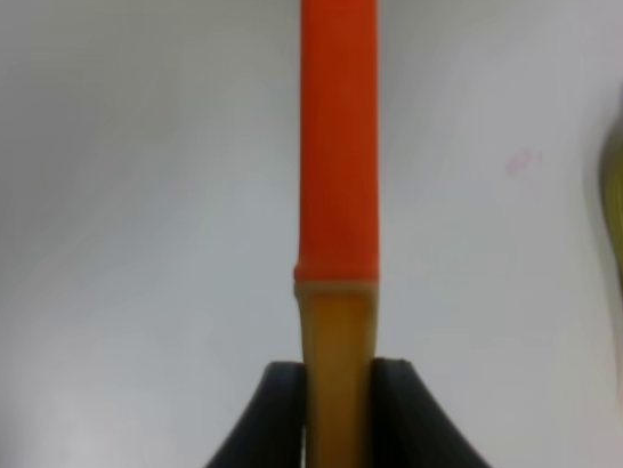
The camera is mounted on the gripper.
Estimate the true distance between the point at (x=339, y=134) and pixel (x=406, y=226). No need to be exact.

255 millimetres

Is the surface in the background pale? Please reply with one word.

Yes

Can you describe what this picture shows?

A blurry close-up shows a long object, bright red-orange at the top and amber-brown below, in front of dark gripper fingers over a pale surface, with a yellow-green object partly visible at the right edge.

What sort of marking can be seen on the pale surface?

A faint pinkish smudge

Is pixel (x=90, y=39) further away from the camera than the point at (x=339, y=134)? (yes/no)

Yes

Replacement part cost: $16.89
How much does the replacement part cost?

The replacement part costs $16.89.

